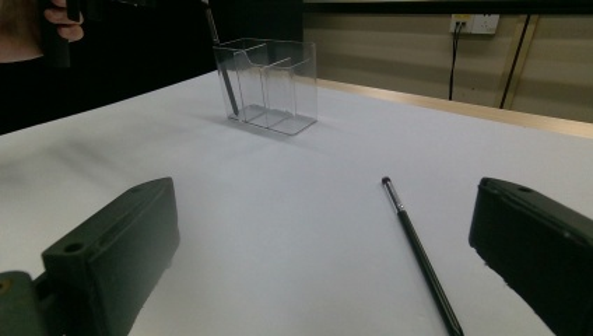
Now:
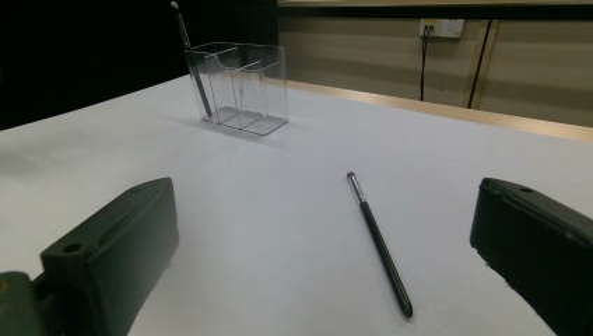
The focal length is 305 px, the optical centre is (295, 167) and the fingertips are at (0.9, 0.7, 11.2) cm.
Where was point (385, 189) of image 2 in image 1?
[423, 197]
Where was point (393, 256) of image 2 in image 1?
[438, 275]
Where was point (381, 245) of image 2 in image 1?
[423, 260]
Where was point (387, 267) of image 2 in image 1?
[432, 287]
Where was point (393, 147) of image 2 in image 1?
[429, 151]
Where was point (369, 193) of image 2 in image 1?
[407, 201]
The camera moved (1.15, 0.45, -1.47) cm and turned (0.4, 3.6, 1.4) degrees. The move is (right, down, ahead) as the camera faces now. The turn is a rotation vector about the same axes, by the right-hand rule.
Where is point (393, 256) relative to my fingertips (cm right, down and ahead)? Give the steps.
In image 1: (438, 275)
Lens distortion: small
With the camera's turn undone = (438, 275) rotated by (-0.4, -3.6, -1.4) degrees = (418, 271)
Shift in x = 418 - 393 = 25 px
Pixels from centre = 418 - 295 = 123 px
Depth = (focal length * move right - pixels from centre * move ahead) / shift = (305 * 1.15 - 123 * (-1.47)) / 25 = (350.75 - (-180.81)) / 25 = 531.56 / 25 = 21.3 cm
Right of the camera = (x - centre x) * depth / focal length = (393 - 295) * 21.3 / 305 = 6.8 cm
Down from the camera = (y - centre y) * depth / focal length = (256 - 167) * 21.3 / 305 = 6.2 cm
From the fingertips = (right, down, depth) - fingertips = (6.8, 6.2, 21.3) - (0.9, 0.7, 11.2) = (5.9, 5.5, 10.1) cm
Between the fingers? no
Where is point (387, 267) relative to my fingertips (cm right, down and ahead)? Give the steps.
In image 1: (432, 287)
Lens distortion: small
With the camera's turn undone = (432, 287) rotated by (-0.4, -3.6, -1.4) degrees = (413, 283)
Shift in x = 413 - 387 = 26 px
Pixels from centre = 413 - 295 = 118 px
Depth = (focal length * move right - pixels from centre * move ahead) / shift = (305 * 1.15 - 118 * (-1.47)) / 26 = (350.75 - (-173.46)) / 26 = 524.21 / 26 = 20.2 cm
Right of the camera = (x - centre x) * depth / focal length = (387 - 295) * 20.2 / 305 = 6.1 cm
Down from the camera = (y - centre y) * depth / focal length = (267 - 167) * 20.2 / 305 = 6.6 cm
From the fingertips = (right, down, depth) - fingertips = (6.1, 6.6, 20.2) - (0.9, 0.7, 11.2) = (5.2, 5.9, 9.0) cm
Between the fingers? no
